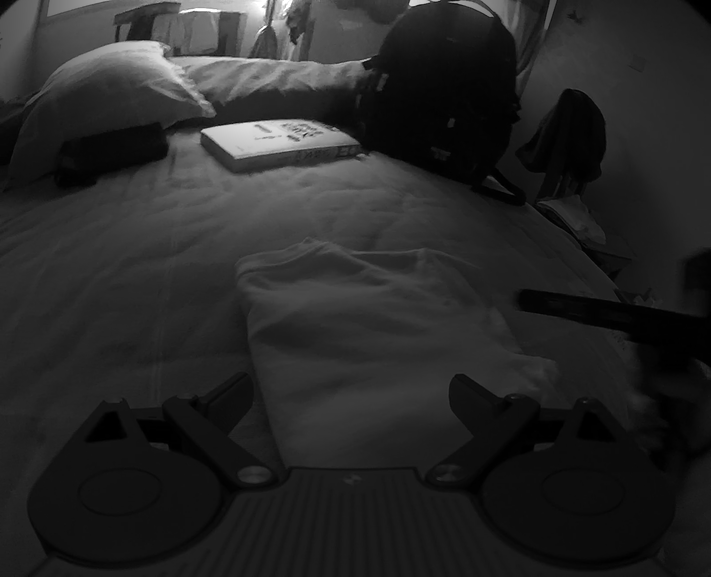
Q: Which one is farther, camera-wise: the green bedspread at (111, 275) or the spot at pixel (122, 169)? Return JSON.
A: {"result": "spot at pixel (122, 169)"}
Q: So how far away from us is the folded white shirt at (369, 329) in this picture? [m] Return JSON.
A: {"result_m": 0.237}
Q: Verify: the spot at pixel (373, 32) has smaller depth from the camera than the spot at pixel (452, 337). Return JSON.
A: {"result": false}
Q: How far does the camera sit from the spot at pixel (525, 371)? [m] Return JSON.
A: {"result_m": 0.237}
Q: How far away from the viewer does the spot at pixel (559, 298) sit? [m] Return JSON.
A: {"result_m": 0.202}
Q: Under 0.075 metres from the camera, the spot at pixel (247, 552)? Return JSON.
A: {"result": true}
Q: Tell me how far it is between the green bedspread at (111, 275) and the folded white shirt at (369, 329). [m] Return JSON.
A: {"result_m": 0.241}
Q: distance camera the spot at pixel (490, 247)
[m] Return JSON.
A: {"result_m": 0.448}
